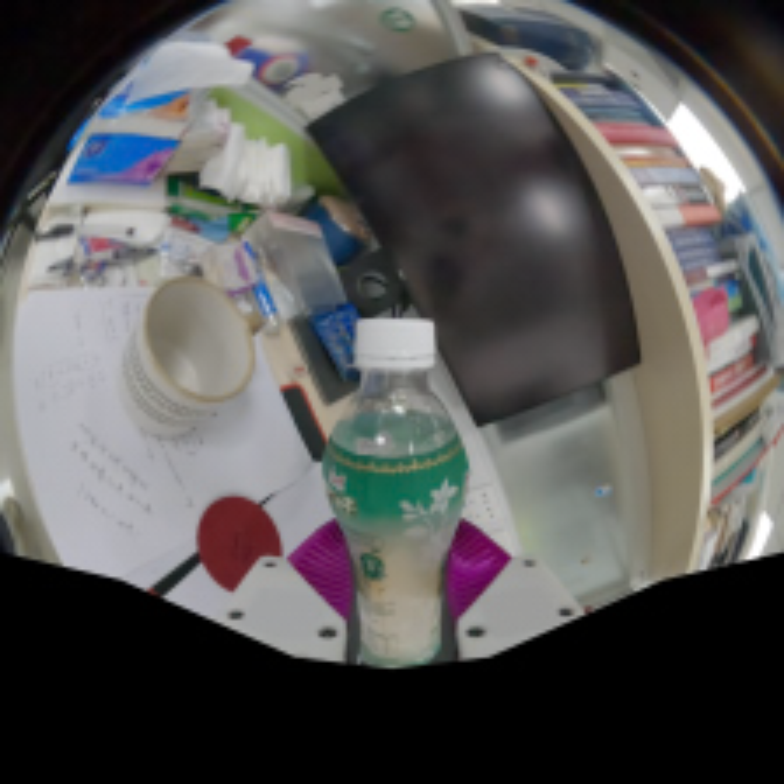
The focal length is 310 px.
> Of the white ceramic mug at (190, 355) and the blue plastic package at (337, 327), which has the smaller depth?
The white ceramic mug, by the look of it.
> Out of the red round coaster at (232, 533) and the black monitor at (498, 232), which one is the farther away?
The black monitor, I'd say.
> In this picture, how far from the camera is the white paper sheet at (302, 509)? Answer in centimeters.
I'd estimate 29.0 centimeters.
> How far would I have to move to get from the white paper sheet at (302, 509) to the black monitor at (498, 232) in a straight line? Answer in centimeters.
Roughly 40.7 centimeters.
